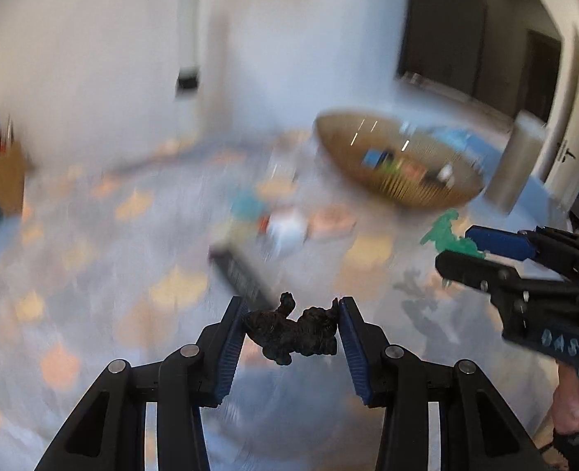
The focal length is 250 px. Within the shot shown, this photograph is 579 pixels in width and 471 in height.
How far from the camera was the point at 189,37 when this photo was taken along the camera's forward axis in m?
0.237

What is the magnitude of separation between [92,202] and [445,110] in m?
0.800

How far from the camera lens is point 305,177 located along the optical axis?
0.347 meters

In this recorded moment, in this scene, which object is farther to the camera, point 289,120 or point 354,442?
point 289,120

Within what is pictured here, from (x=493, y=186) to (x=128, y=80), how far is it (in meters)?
0.676

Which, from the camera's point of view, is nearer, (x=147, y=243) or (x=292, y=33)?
(x=147, y=243)

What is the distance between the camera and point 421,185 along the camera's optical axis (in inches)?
9.19

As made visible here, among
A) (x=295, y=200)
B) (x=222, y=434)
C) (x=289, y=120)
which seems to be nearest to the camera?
(x=222, y=434)

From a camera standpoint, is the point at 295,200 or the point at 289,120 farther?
the point at 289,120

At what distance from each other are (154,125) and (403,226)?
0.422 metres

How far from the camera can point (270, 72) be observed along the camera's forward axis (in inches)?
14.79

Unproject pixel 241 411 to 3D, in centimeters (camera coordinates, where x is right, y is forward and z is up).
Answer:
(-3.2, 13.5, -11.6)

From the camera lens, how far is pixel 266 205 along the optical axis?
0.970ft

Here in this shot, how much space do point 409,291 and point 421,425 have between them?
7.52 inches

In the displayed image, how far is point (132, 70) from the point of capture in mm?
286

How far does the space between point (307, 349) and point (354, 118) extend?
15.54 inches

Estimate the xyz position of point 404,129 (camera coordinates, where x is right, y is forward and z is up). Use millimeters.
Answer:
(207, 394, 191)

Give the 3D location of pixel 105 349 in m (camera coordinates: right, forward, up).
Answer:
(-0.149, 0.148, -0.091)

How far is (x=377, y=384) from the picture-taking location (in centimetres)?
6.6

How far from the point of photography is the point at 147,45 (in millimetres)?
268

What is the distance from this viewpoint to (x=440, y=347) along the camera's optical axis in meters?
0.173

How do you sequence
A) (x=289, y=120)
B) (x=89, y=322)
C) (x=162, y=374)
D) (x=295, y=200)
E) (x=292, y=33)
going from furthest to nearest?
(x=289, y=120) → (x=292, y=33) → (x=295, y=200) → (x=89, y=322) → (x=162, y=374)

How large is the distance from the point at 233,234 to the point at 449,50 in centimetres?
51.1
